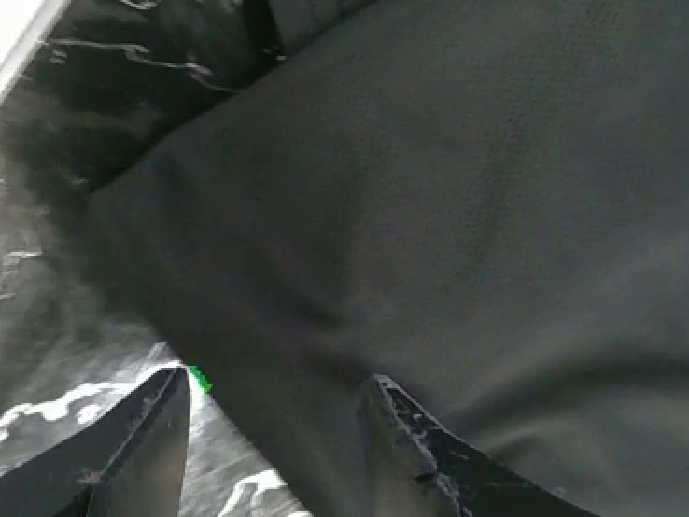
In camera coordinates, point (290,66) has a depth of 6.6 in.
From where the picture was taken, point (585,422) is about 8.8 in away.
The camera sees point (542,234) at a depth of 8.0 in.
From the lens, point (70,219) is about 6.3 in away.
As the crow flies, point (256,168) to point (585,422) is 5.1 in.
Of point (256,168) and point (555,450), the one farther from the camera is point (555,450).
